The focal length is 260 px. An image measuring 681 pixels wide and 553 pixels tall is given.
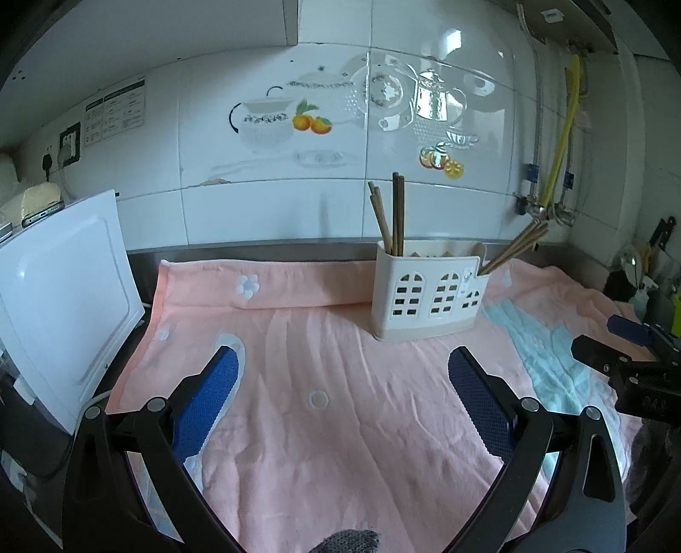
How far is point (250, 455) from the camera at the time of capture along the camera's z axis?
0.212 meters

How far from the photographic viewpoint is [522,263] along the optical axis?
0.527 m

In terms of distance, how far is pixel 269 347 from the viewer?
0.369 m

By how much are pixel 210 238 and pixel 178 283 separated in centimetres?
10.0

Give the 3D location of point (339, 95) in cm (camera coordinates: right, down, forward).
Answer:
(-0.5, -29.5, 35.9)

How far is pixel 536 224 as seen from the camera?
32.2 cm

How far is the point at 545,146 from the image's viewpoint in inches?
17.00

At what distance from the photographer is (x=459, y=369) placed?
0.327 feet

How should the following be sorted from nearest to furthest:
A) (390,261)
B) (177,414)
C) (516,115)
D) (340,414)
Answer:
(177,414) → (340,414) → (390,261) → (516,115)

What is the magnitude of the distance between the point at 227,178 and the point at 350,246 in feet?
0.813

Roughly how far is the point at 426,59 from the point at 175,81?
1.464 feet

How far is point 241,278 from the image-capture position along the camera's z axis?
0.437 metres

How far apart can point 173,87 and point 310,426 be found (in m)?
0.556

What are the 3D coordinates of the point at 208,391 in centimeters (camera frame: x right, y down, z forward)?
(-5.0, 4.4, 8.1)

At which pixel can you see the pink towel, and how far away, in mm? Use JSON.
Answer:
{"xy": [324, 447], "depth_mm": 233}

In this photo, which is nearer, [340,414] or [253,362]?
[340,414]

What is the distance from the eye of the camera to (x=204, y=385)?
79mm

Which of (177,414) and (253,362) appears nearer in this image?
(177,414)
